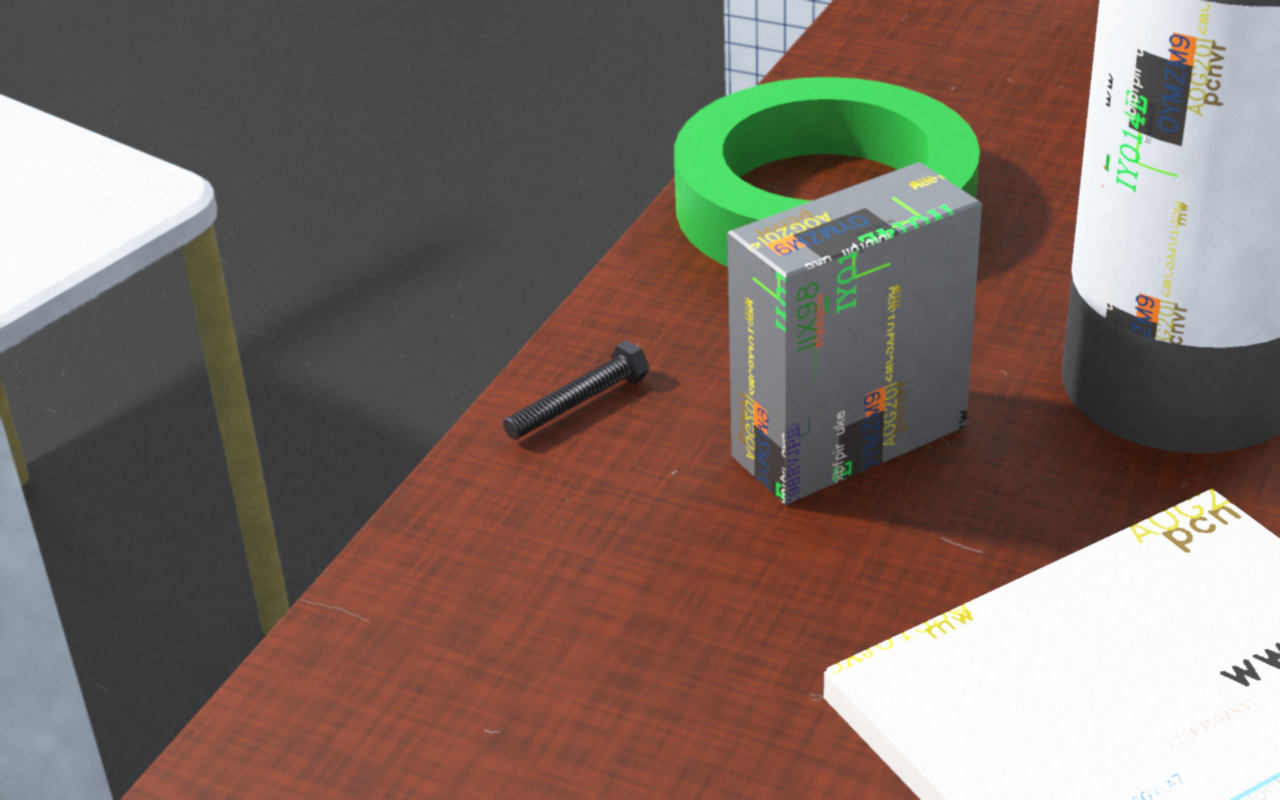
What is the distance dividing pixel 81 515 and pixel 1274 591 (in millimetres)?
1595

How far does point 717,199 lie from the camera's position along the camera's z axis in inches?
27.61

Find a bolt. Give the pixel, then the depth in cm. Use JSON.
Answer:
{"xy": [580, 390], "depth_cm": 63.9}

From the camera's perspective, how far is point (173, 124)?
2.614m

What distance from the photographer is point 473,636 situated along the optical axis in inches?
22.07

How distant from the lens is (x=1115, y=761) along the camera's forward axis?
1.635ft

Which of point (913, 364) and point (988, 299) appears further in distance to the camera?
point (988, 299)

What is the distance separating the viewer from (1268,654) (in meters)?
0.527

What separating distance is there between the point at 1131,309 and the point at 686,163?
0.631ft

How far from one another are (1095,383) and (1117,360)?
15mm

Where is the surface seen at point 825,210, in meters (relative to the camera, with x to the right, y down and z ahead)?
(0.054, -0.055, 0.578)

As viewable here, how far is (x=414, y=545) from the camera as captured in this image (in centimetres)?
59.3

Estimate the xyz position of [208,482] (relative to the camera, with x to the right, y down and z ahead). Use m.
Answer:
(-0.435, 0.083, 1.998)

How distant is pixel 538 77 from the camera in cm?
267.9

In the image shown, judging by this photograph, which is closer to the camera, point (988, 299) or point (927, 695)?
point (927, 695)

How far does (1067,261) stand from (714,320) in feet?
0.425

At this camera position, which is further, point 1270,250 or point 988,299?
point 988,299

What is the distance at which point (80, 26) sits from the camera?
2867 mm
